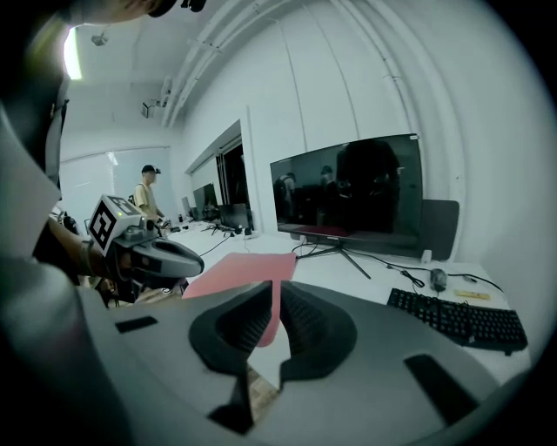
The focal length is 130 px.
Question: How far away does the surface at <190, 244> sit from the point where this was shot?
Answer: Approx. 979 mm

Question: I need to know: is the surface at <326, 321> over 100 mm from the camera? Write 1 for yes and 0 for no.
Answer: 0

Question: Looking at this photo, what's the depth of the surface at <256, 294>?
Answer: Approx. 84 mm

